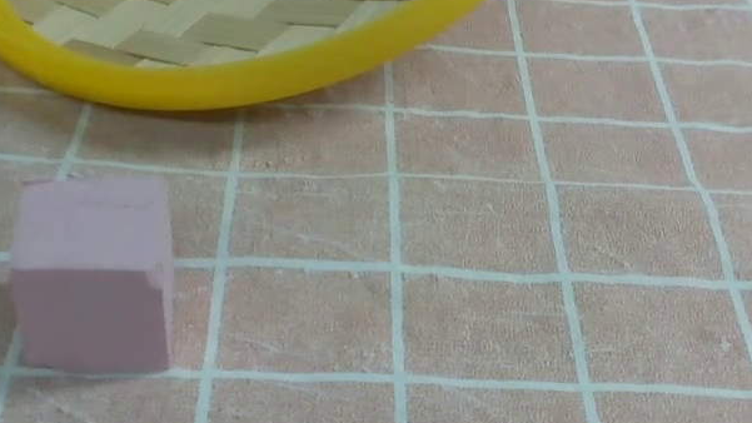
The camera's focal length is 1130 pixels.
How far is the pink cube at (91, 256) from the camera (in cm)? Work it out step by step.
Physical size ≈ 4.7 cm
Endpoints: (91, 178), (91, 372)
Apparent size = 372 - 178 = 194 px
Distance from the camera = focal length * physical size / apparent size = 1130 * 4.7 / 194 = 27.4 cm
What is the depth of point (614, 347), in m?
0.292
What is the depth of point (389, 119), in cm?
36.1
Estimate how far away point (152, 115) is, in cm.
35.4
